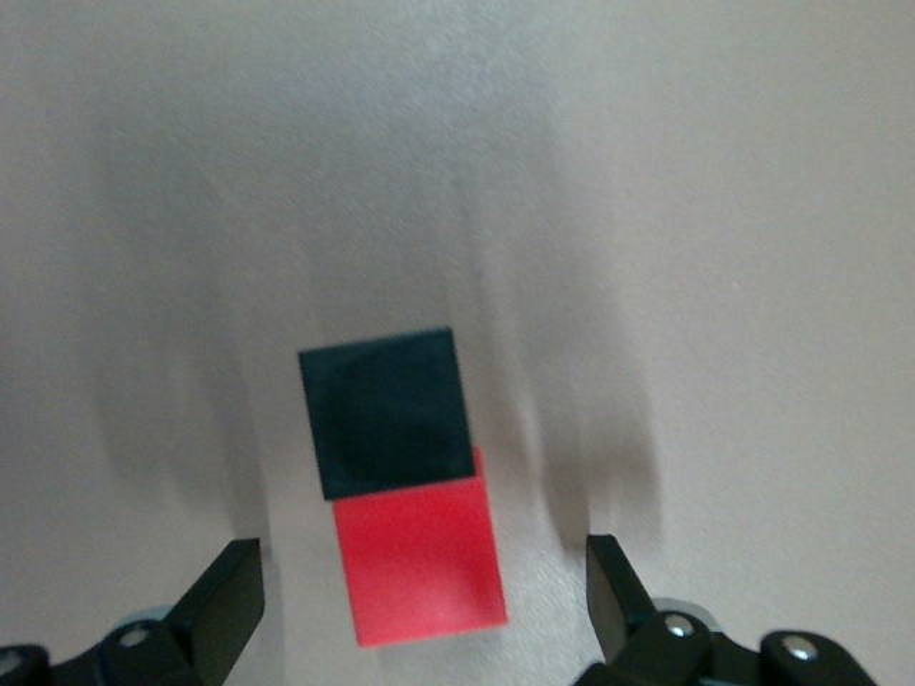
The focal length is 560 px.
lateral/vertical alignment correction for the black cube at (388, 410)
In inches, please. Leave out the unit. Positive means left and up.

0.3, 1.9

Check the distance from my fingertips to the red cube at (419, 568). In inches, please. Leave out the unit.

0.8

